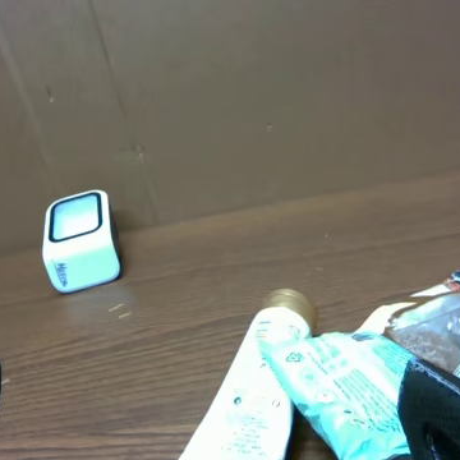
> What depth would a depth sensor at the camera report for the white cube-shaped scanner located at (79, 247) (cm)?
51.6 centimetres
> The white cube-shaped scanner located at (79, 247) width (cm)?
9.4 centimetres
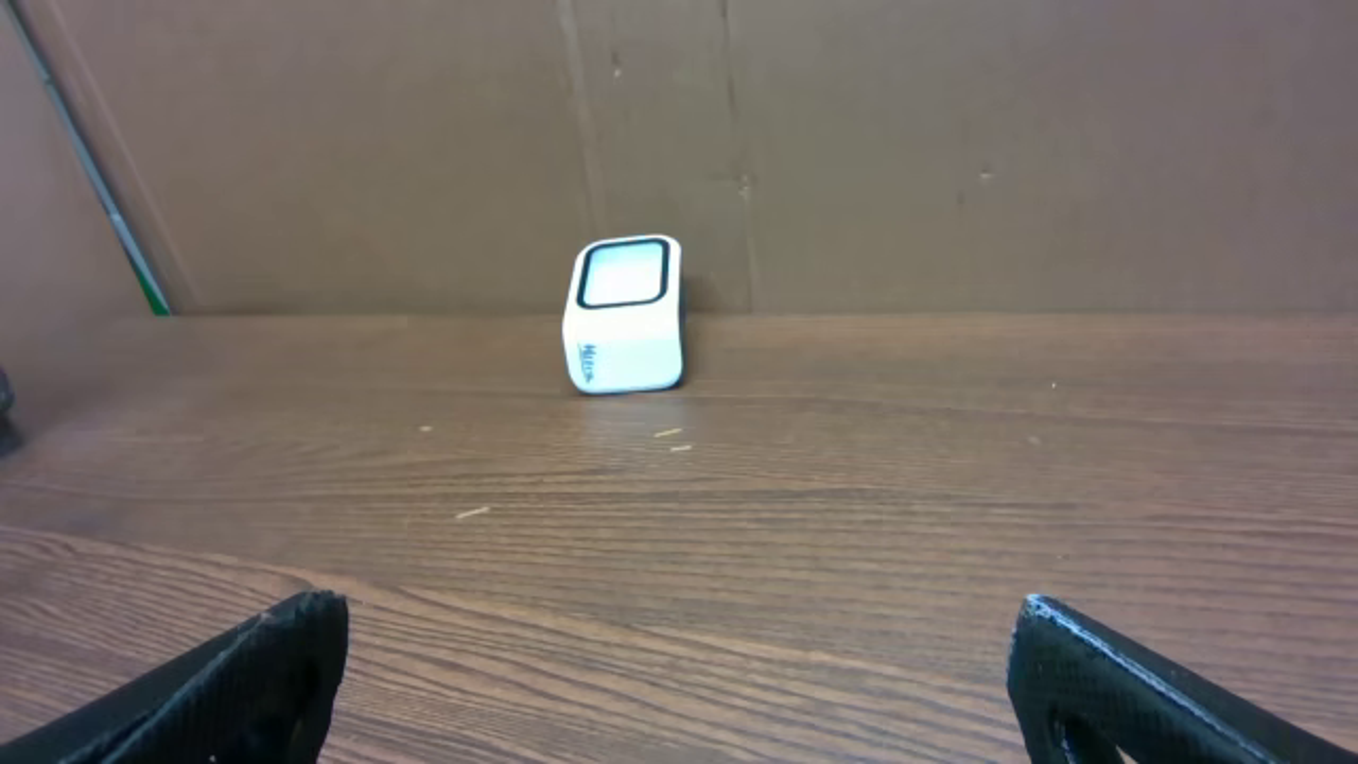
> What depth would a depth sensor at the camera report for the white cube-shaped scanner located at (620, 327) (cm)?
51.6 centimetres
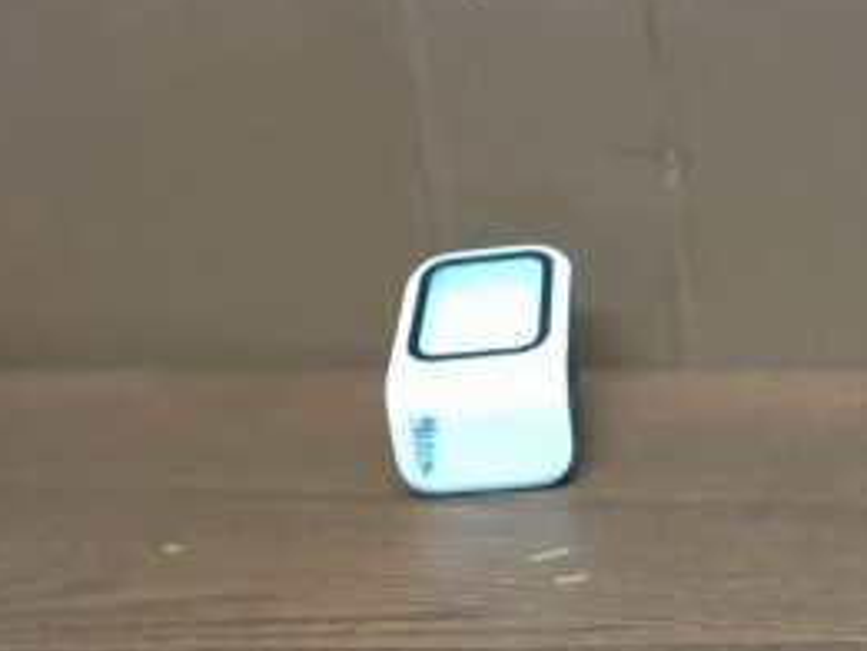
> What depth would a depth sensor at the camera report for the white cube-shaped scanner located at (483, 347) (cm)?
53.1 centimetres
